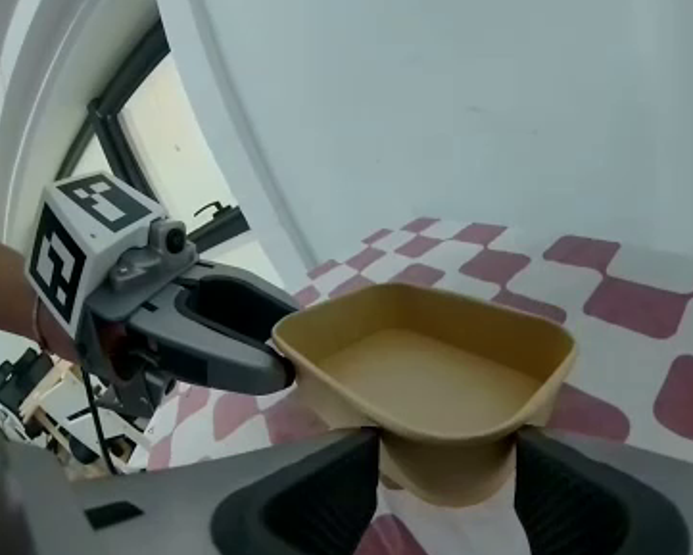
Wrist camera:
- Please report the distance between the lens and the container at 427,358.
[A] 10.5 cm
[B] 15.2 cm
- B
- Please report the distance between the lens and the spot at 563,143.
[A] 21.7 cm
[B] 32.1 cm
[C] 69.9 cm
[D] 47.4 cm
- D
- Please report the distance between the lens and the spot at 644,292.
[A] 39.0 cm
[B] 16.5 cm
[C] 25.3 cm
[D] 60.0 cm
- B
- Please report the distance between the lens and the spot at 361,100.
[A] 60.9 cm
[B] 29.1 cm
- A
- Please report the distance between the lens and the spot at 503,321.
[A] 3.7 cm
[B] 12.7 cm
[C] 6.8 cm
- B
